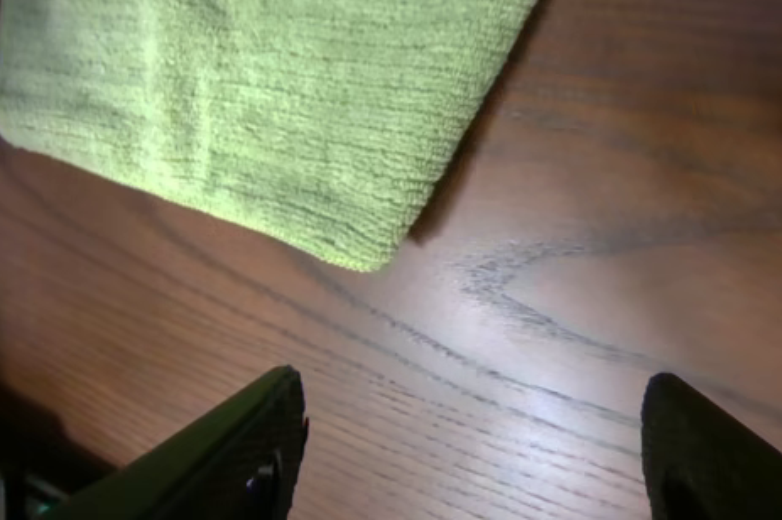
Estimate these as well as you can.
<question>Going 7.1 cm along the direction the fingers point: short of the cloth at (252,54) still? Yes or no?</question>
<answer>yes</answer>
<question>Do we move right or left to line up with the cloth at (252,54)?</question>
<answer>left</answer>
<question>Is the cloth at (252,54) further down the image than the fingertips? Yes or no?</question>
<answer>no</answer>
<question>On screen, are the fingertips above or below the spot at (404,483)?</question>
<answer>above</answer>
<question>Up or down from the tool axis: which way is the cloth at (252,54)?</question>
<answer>up</answer>
